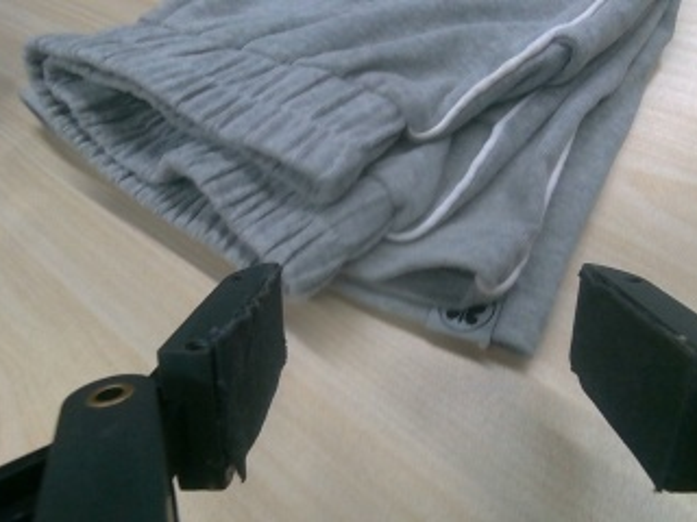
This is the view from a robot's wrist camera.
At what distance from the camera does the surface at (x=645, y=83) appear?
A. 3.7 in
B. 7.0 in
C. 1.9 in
B. 7.0 in
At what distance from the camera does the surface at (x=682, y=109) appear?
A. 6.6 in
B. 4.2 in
A. 6.6 in
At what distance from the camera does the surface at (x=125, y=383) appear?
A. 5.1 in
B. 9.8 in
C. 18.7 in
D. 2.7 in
D. 2.7 in
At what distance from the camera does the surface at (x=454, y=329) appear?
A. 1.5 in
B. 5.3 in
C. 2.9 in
B. 5.3 in
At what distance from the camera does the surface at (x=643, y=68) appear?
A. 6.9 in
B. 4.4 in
A. 6.9 in
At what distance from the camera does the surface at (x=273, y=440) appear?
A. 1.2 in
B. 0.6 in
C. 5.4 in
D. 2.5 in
C. 5.4 in
